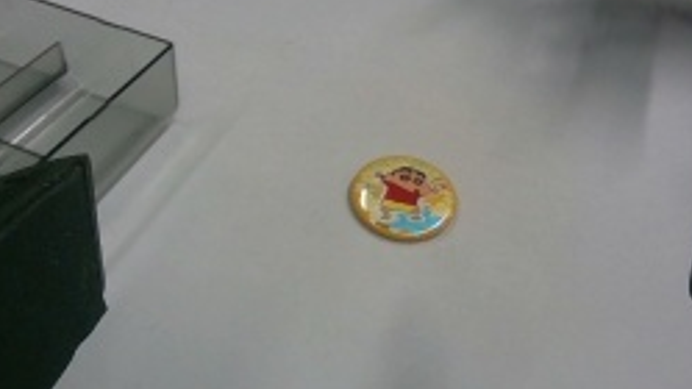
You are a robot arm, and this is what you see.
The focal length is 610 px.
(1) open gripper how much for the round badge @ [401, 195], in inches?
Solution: around 1.7 in
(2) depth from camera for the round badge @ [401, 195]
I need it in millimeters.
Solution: around 249 mm
